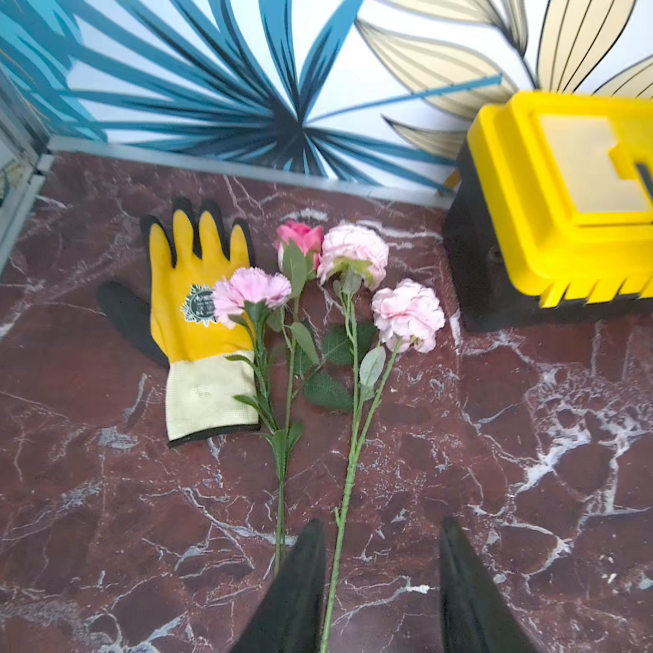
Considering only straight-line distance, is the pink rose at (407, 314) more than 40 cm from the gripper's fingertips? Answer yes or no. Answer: No.
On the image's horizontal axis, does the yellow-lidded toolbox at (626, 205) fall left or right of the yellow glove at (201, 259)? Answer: Right.
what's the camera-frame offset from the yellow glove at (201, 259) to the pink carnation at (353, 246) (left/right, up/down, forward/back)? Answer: 16.0 cm to the right, 1.0 cm up and 1.6 cm back.
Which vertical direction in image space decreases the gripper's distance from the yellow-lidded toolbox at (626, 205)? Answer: Up.
